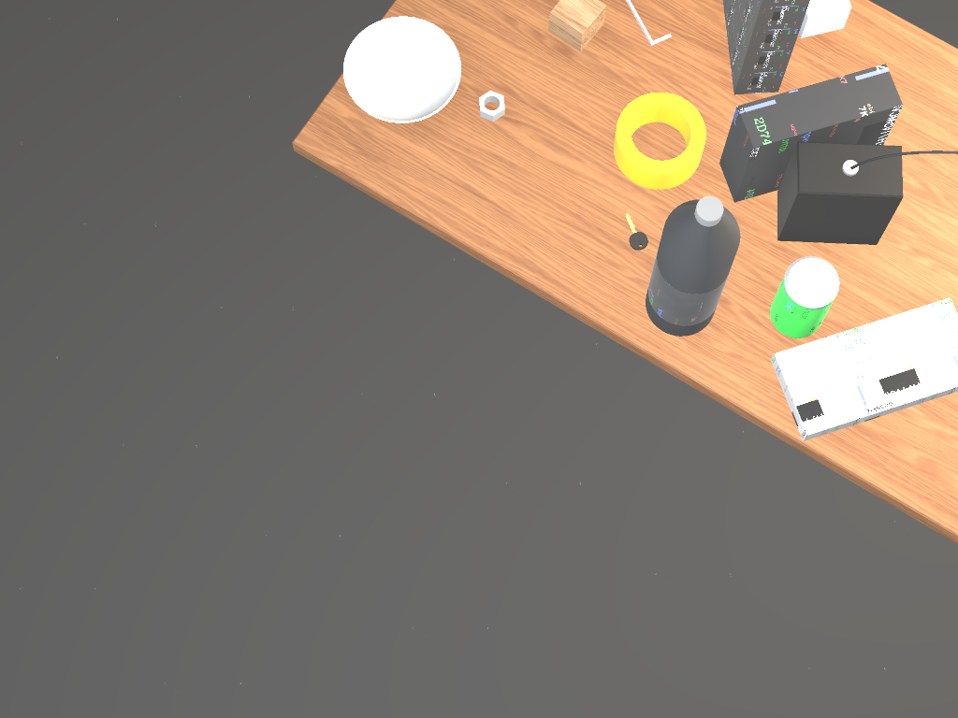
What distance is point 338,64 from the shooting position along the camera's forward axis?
10.514 ft

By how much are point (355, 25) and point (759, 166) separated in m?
1.10

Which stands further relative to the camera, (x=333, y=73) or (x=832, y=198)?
(x=333, y=73)

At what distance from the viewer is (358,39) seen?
96.92 inches

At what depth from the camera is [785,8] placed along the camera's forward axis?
2259mm

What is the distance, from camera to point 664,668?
9.494 ft

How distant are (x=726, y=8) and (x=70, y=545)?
4.261 ft

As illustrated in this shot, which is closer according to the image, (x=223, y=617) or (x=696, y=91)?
(x=696, y=91)

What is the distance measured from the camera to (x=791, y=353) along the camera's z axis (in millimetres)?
2337

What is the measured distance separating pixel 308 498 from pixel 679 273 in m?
0.99

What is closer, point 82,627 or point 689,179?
point 689,179

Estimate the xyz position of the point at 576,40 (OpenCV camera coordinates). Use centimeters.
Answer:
(12.7, -41.4, 247.2)

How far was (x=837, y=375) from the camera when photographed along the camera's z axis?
2329 mm

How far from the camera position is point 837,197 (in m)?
2.27

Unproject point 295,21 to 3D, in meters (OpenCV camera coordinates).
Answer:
(-0.312, -0.575, 3.229)

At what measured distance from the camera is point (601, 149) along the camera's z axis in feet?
8.04

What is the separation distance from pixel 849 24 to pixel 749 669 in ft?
3.27
